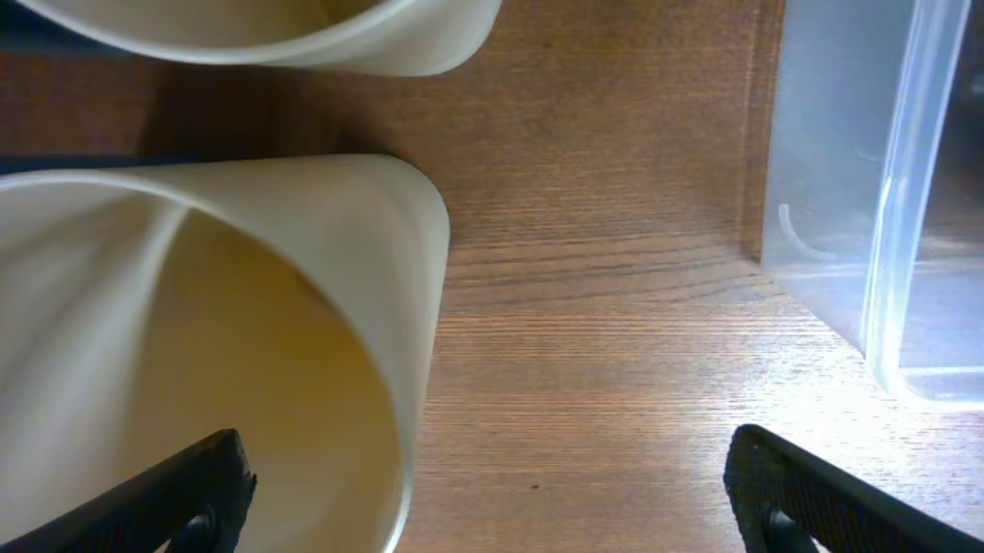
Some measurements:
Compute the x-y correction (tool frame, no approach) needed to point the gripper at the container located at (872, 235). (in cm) 10.9 cm to the right and 2.1 cm up
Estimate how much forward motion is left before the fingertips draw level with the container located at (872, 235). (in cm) roughly 6.2 cm
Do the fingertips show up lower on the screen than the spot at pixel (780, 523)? no
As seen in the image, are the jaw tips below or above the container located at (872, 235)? below
